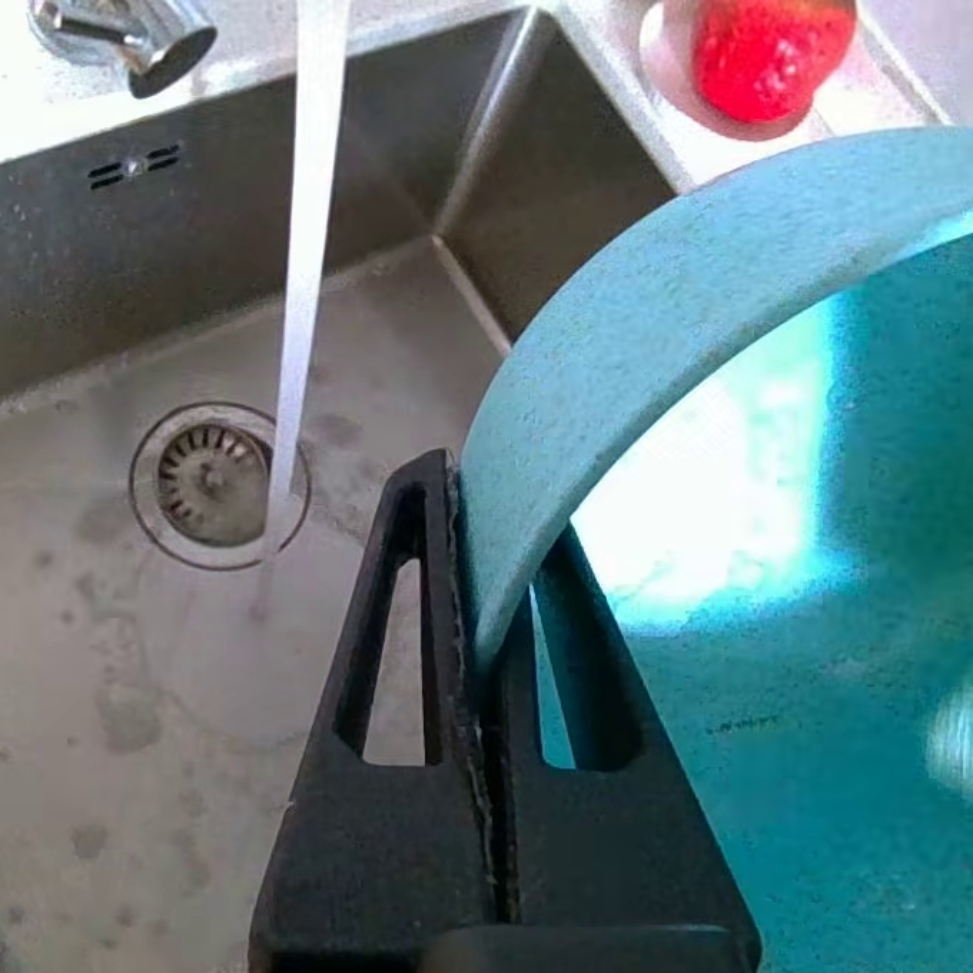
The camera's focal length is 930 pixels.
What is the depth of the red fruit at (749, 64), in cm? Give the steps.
Actual size: about 7.7 cm
Opposite edges: (690, 64), (842, 64)
Size in the image = 842 - 690 = 152 px
Distance from the camera = focal length * actual size / size in the image = 930 * 7.7 / 152 = 47.1 cm
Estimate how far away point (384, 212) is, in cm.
64.4
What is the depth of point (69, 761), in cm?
53.9
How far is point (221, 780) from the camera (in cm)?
55.3
